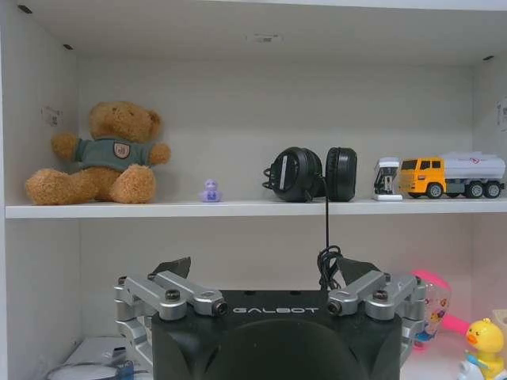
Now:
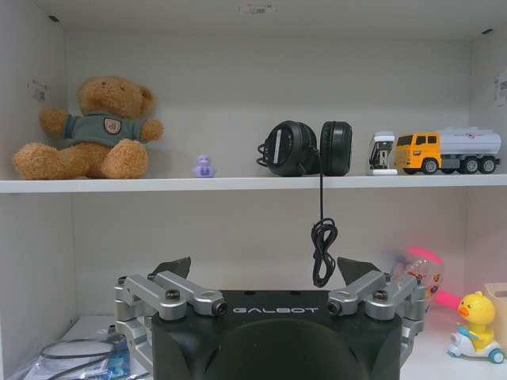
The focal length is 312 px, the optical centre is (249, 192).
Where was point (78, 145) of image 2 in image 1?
[87, 169]
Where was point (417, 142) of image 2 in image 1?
[422, 167]
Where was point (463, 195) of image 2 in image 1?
[469, 217]
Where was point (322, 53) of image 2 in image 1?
[327, 78]
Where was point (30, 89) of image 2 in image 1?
[43, 115]
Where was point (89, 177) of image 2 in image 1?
[98, 201]
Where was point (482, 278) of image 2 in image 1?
[490, 304]
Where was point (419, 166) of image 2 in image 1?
[424, 191]
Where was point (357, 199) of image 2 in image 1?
[362, 222]
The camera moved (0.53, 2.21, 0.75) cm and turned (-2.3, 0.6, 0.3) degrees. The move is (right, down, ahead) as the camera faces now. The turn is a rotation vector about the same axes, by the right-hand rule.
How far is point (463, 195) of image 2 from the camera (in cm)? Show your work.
Same point in image 1: (469, 217)
Lens distortion: small
Corrected for the turn = (469, 217) rotated by (2.3, -0.6, -0.3) degrees = (464, 203)
Parallax in y = 203 - 195 = 8 px, too small to triangulate
Estimated depth ≈ 78.0 cm
